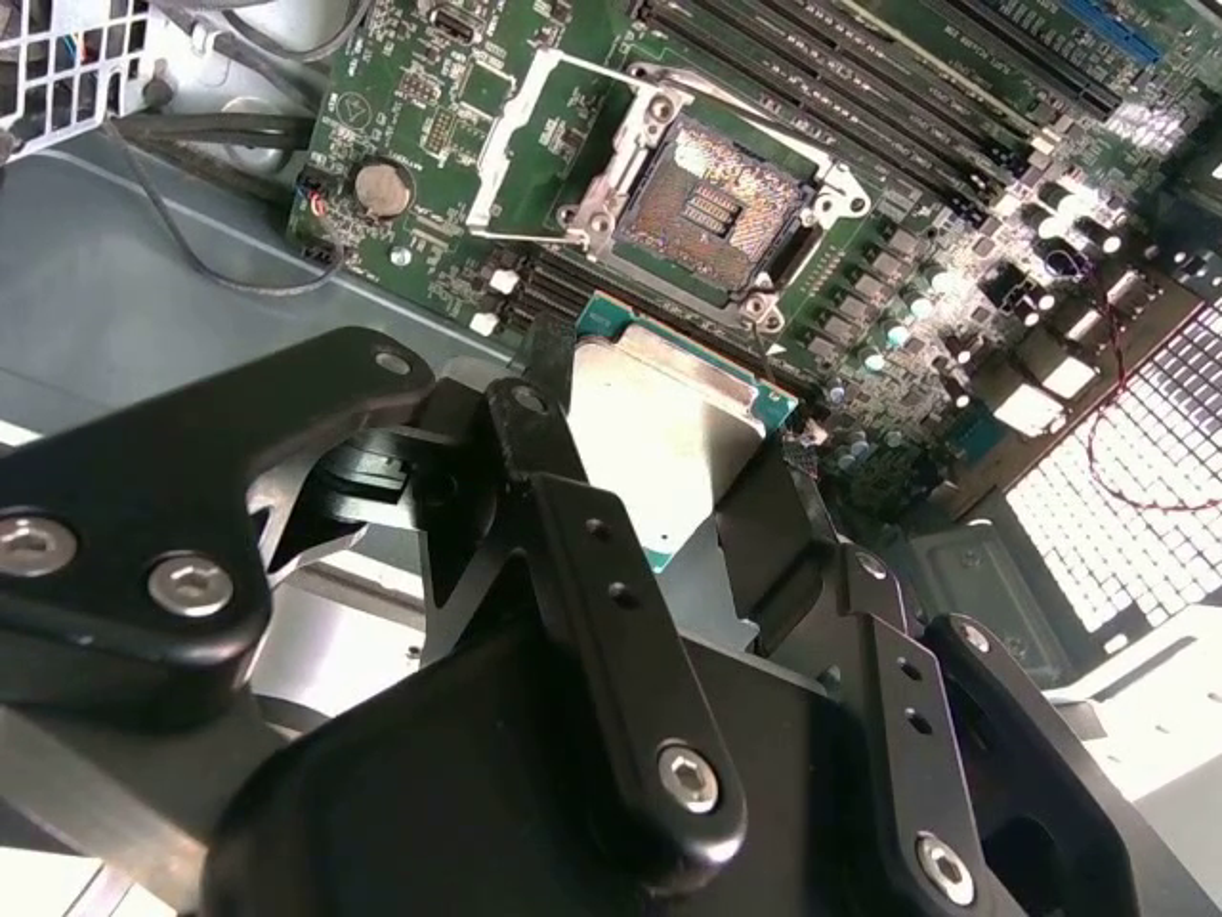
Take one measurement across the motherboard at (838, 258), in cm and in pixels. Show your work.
True size ≈ 31.3 cm
Edge pixels: (319, 258), (1127, 258)
Apparent size = 1127 - 319 = 808 px
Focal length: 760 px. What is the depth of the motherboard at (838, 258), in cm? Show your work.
Distance = focal length × true size / apparent size = 760 × 31.3 / 808 = 29.4 cm
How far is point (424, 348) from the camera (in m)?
0.30
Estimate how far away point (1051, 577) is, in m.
0.28
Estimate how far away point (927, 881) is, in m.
0.07
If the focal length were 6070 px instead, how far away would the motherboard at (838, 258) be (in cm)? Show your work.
Distance = focal length × true size / apparent size = 6070 × 31.3 / 808 = 235.1 cm
